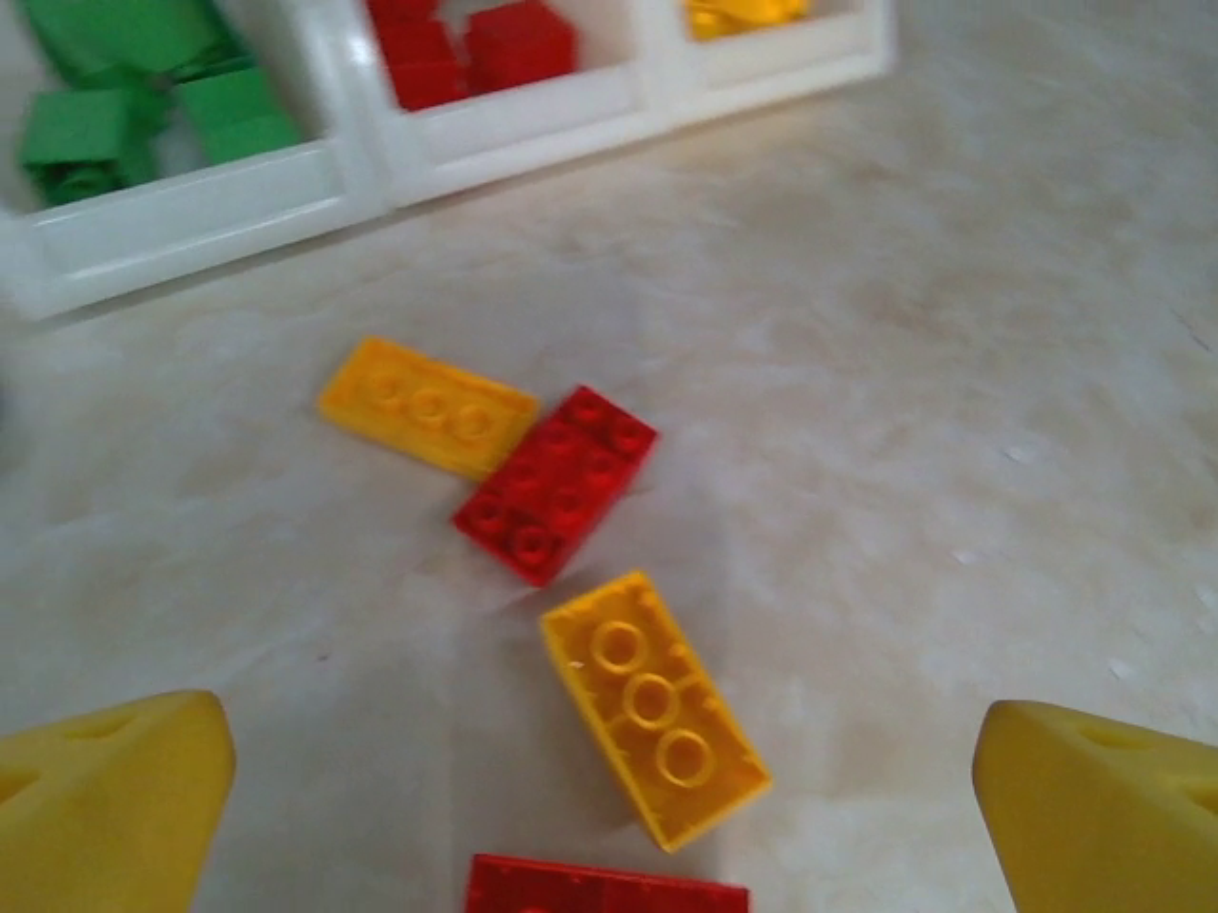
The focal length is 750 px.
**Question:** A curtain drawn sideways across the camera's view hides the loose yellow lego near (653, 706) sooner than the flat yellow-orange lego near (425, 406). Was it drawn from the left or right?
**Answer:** right

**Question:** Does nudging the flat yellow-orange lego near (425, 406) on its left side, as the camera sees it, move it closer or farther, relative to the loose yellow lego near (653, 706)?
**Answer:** closer

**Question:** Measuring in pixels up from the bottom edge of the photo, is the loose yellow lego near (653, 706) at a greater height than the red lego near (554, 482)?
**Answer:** no

